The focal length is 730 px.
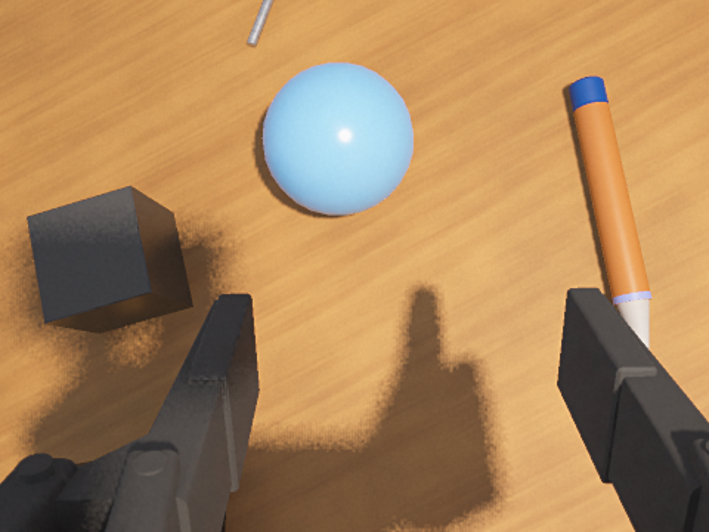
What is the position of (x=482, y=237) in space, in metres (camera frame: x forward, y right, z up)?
(0.290, 0.051, 0.011)

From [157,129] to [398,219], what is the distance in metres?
0.114

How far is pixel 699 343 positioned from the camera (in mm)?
270

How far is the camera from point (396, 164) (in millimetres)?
260

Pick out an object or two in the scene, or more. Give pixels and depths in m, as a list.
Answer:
- cube (108,262): 0.267 m
- marker (612,204): 0.271 m
- ball (337,138): 0.248 m

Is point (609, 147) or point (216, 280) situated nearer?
point (609, 147)

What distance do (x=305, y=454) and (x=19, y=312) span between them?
13.7 cm

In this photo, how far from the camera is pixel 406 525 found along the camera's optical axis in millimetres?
274

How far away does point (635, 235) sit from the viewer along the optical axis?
269 mm

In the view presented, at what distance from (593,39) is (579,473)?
173 millimetres

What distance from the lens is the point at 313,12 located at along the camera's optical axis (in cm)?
31.8

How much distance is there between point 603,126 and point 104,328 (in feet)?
0.700

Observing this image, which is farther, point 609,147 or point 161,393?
point 161,393

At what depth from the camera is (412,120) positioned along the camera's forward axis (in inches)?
11.92

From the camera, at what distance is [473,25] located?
0.306 m

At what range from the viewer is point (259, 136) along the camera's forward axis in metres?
0.312

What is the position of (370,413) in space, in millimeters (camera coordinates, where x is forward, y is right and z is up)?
(284, 6, -57)
